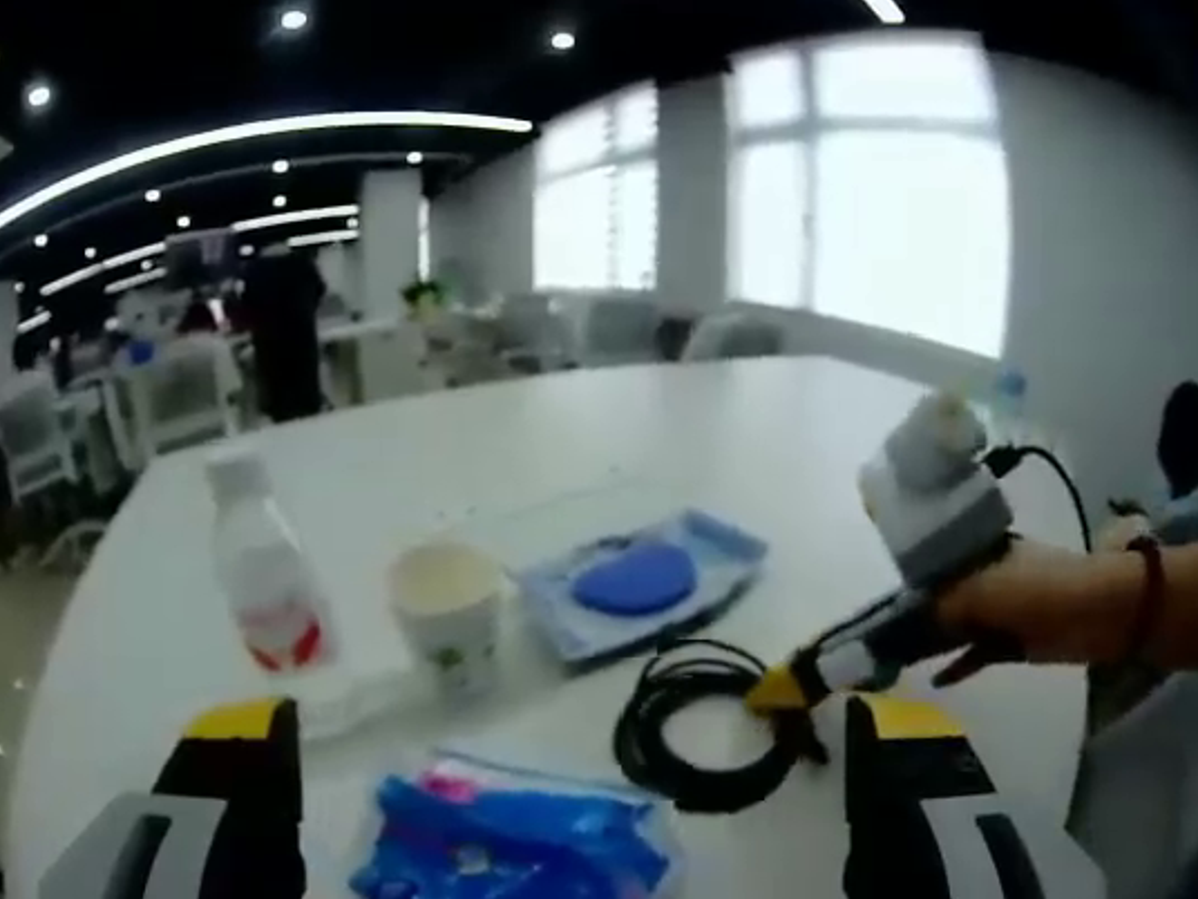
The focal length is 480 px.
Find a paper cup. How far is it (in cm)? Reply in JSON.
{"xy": [443, 582], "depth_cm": 25.7}
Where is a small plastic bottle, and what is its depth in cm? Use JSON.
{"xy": [264, 571], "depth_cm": 18.6}
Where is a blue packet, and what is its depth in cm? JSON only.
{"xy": [537, 873], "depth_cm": 15.5}
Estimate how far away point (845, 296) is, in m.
2.009
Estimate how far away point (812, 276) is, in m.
2.139
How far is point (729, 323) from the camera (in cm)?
146.6
